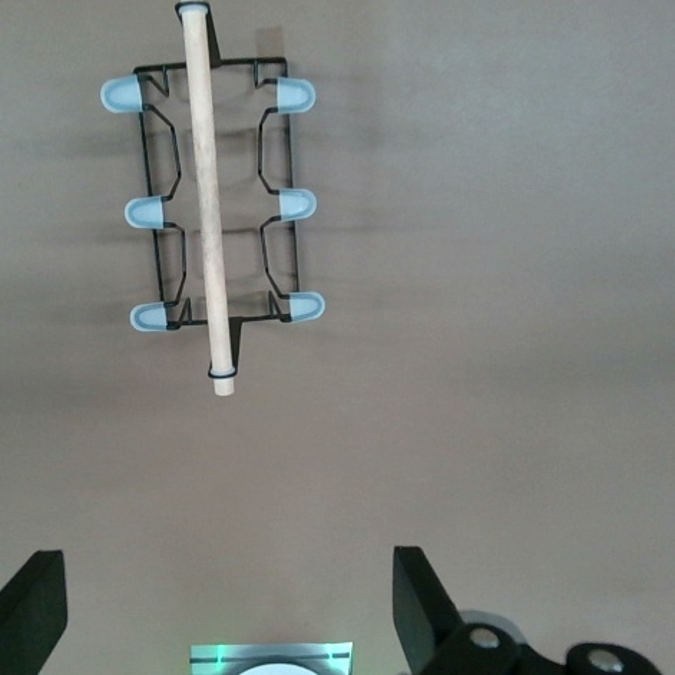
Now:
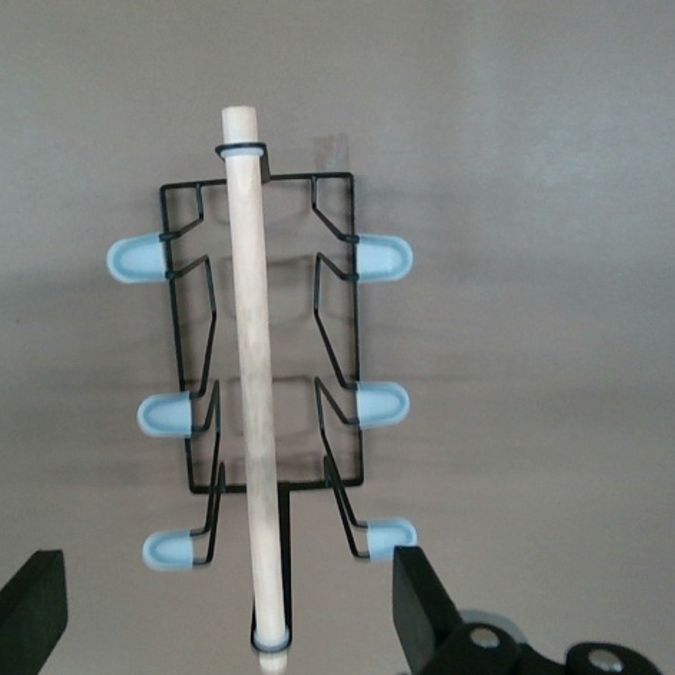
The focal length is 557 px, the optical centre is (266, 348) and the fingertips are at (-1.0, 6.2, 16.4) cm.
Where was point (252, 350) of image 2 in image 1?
[203, 152]
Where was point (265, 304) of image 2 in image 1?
[212, 121]
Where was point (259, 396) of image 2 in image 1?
[209, 185]
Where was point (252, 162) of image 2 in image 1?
[200, 16]
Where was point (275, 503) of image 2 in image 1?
[222, 268]
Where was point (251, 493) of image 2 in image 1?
[205, 260]
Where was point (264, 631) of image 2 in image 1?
[217, 362]
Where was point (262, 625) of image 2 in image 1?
[215, 359]
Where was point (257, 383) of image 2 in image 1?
[207, 176]
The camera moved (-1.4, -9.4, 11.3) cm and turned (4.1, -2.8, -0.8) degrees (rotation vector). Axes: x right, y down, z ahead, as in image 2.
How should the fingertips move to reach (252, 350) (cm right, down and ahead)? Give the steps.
In image 1: (203, 152)
Lens distortion: small
Without the rotation = (203, 152) rotated by (-4.1, 2.8, 0.8) degrees = (234, 196)
Disparity in y = 196 - 350 = -154 px
Pixels from centre = 196 - 348 = -152 px
Depth = (focal length * move down - pixels from centre * move ahead) / disparity = (557 * (-9.4) - (-152) * 11.3) / (-154) = (-5235.8 - (-1717.6)) / (-154) = -3518.2 / (-154) = 22.8 cm
Right of the camera = (x - centre x) * depth / focal length = (252 - 266) * 22.8 / 557 = -0.6 cm
Down from the camera = (y - centre y) * depth / focal length = (350 - 348) * 22.8 / 557 = 0.1 cm
Offset = (right, down, depth) - fingertips = (-0.6, 0.1, 22.8) - (-1.0, 6.2, 16.4) = (0.4, -6.1, 6.4) cm
If I closed now, would that point be between the fingertips? no
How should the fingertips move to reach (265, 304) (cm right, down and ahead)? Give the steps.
In image 1: (212, 121)
Lens distortion: small
Without the rotation = (212, 121) rotated by (-4.1, 2.8, 0.8) degrees = (243, 166)
Disparity in y = 166 - 304 = -138 px
Pixels from centre = 166 - 348 = -182 px
Depth = (focal length * move down - pixels from centre * move ahead) / disparity = (557 * (-9.4) - (-182) * 11.3) / (-138) = (-5235.8 - (-2056.6)) / (-138) = -3179.2 / (-138) = 23.0 cm
Right of the camera = (x - centre x) * depth / focal length = (265 - 266) * 23.0 / 557 = 0.0 cm
Down from the camera = (y - centre y) * depth / focal length = (304 - 348) * 23.0 / 557 = -1.8 cm
Offset = (right, down, depth) - fingertips = (0.0, -1.8, 23.0) - (-1.0, 6.2, 16.4) = (1.0, -8.0, 6.6) cm
If I closed now, would that point be between the fingertips? no
